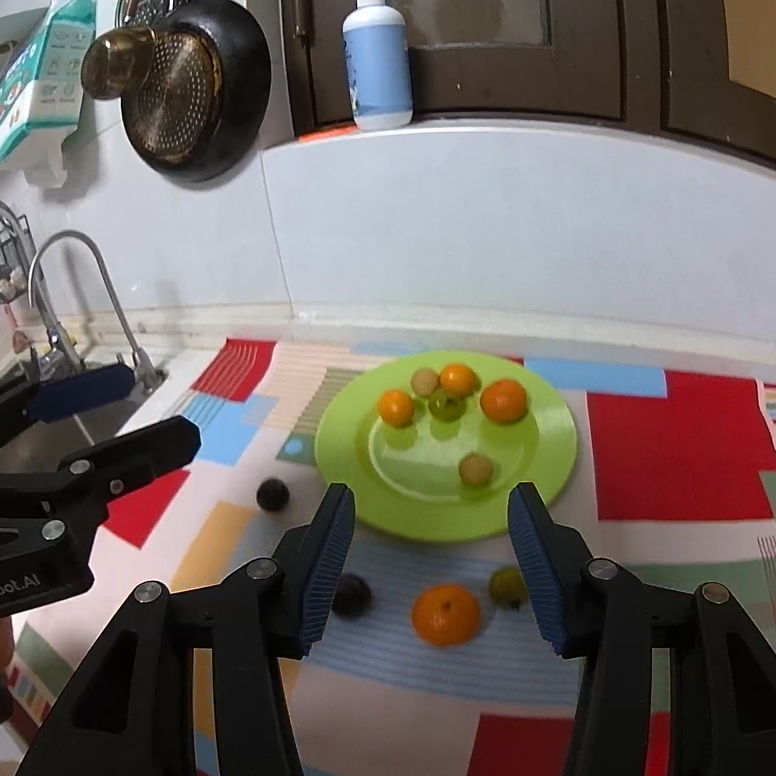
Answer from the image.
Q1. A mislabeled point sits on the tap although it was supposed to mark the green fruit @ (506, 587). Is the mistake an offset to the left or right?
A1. left

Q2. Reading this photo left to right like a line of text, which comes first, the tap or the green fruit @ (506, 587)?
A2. the tap

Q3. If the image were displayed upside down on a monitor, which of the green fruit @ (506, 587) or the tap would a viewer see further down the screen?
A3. the tap

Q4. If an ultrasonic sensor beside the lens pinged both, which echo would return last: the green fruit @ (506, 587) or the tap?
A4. the tap

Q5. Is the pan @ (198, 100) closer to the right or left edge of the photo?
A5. left

